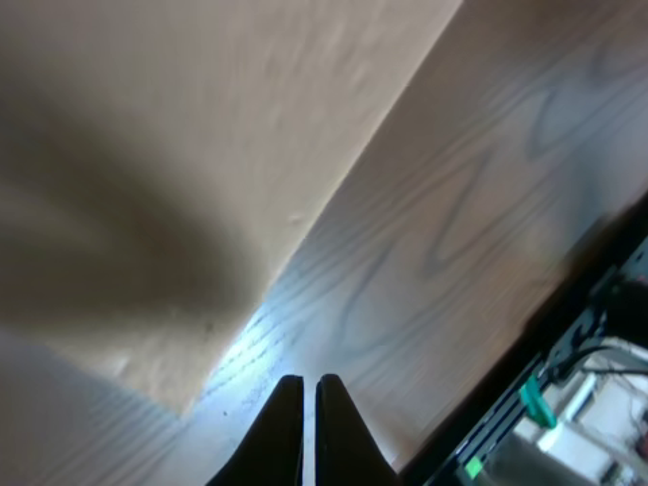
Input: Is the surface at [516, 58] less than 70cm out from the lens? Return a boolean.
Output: true
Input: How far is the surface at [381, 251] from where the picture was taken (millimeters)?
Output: 308mm
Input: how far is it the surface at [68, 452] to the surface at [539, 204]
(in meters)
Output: 0.394m
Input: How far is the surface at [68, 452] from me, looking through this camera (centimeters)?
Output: 22.8cm
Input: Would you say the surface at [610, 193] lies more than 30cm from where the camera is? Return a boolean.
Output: true
